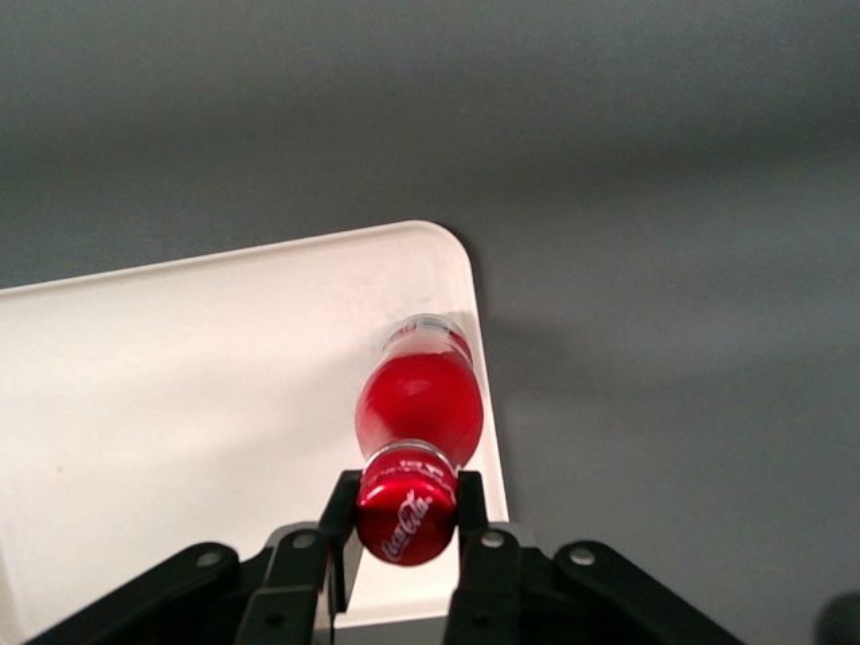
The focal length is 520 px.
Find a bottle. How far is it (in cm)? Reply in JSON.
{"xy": [419, 410], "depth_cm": 16.7}
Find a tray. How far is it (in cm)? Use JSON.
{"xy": [178, 395], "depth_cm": 33.5}
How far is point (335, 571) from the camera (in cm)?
11.6
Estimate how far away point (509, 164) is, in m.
0.314
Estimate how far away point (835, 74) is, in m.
0.304
